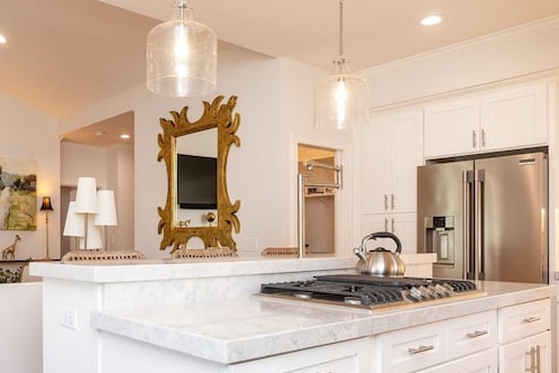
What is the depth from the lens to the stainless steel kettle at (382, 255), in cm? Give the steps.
Edges: (354, 253), (401, 253)
Physical size across the view ≈ 21.2 cm
Apparent size = 401 − 354 = 47 px
Focal length ≈ 510 px
Depth = focal length × physical size ÷ apparent size = 510 × 21.2 ÷ 47 = 230.0 cm
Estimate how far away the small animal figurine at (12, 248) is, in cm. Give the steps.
Edges: (16, 234), (8, 260)
Physical size across the view ≈ 38.0 cm
Apparent size = √((16 − 8)² + (260 − 234)²) = 27 px
Depth = focal length × physical size ÷ apparent size = 510 × 38.0 ÷ 27 = 717.8 cm
